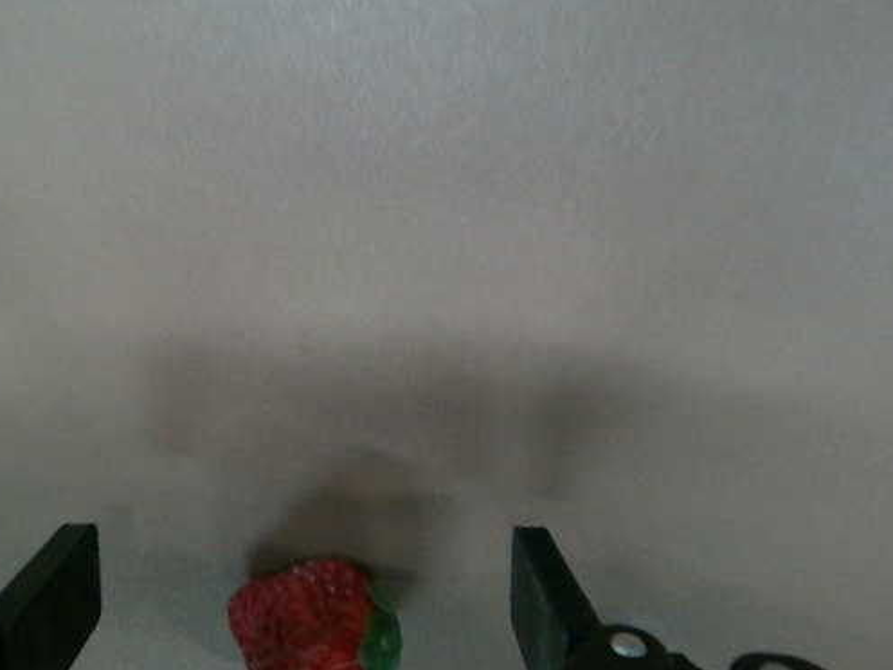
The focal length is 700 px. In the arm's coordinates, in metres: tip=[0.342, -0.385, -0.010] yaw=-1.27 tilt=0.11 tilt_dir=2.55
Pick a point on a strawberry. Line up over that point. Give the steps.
Strawberry: pixel (319, 640)
Going straight down, the gripper lands at: (307, 541)
Gap right in the image ≈ 0.006 m
Gap up in the image ≈ -0.003 m
Image right, in the arm's axes = (cos(yaw), sin(yaw)) = (cos(-1.27), sin(-1.27)) = (0.296, -0.955)
Image up, in the arm's axes = (-sin(yaw), cos(yaw)) = (0.955, 0.296)
Move = gap right · image right + gap up · image up = 0.006 · (0.296, -0.955) + (-0.003) · (0.955, 0.296) = (-0.001, -0.007) m
New position = tip + move = (0.342, -0.385) + (-0.001, -0.007) = (0.341, -0.392) m
Distance to move = √((-0.001)² + (-0.007)²) = 0.007 m
Lined up before the move (within 0.02 m)? 0.007 < 0.02, so yes
